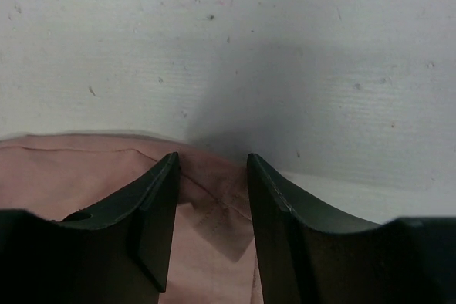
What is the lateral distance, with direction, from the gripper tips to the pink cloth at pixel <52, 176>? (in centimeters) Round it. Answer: left by 10
